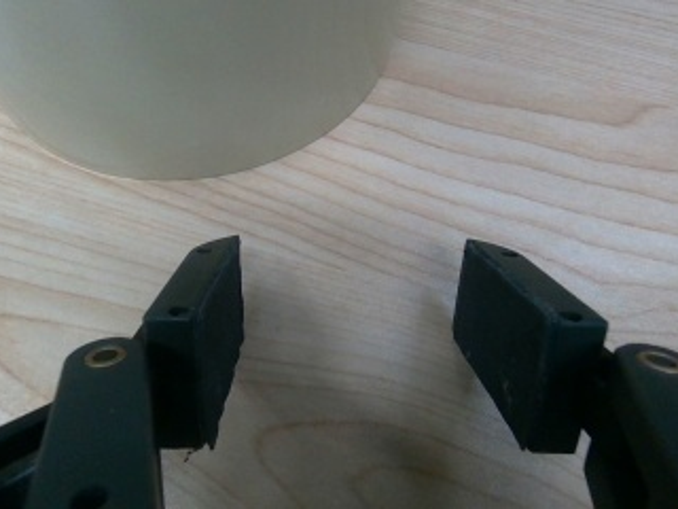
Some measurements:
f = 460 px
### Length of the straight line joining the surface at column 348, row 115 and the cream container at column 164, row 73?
6.0 centimeters

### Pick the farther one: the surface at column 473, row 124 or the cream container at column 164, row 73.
The surface at column 473, row 124 is further away.

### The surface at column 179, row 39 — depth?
Roughly 8.5 centimeters.

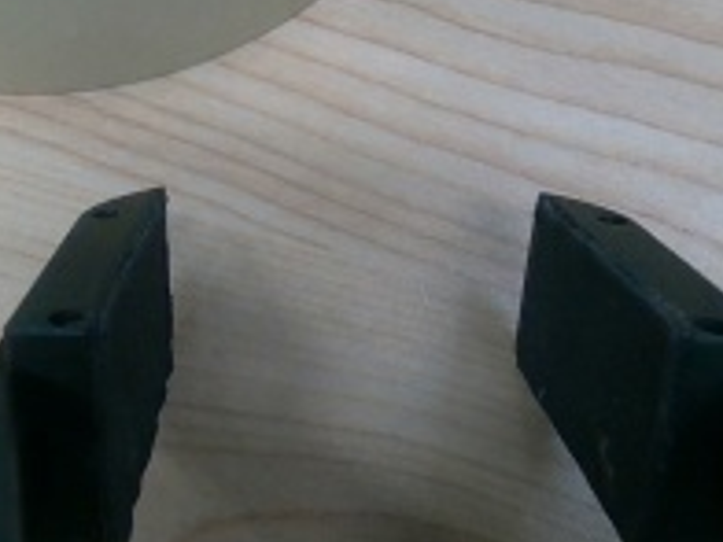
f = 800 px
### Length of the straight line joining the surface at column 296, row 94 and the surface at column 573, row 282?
5.8 centimeters

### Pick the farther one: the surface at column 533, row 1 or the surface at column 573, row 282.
The surface at column 533, row 1 is further away.

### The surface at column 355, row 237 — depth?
Roughly 11.6 centimeters.

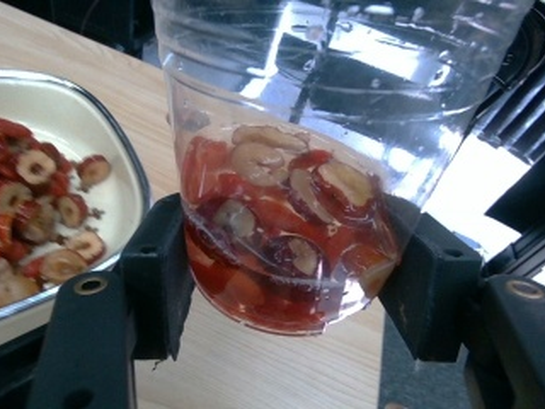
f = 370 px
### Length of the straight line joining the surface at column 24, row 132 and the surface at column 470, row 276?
17.8 centimeters

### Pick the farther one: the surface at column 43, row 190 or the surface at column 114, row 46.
The surface at column 114, row 46 is further away.

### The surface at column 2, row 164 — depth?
Roughly 13.9 centimeters.

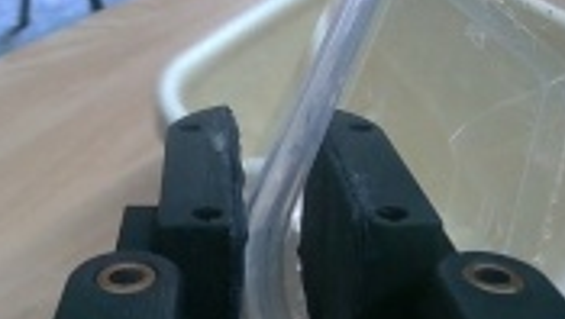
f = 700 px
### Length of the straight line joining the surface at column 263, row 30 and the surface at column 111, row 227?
16.1 centimeters

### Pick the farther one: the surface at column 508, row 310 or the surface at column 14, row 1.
The surface at column 14, row 1 is further away.

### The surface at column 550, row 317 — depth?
Roughly 6.9 centimeters.

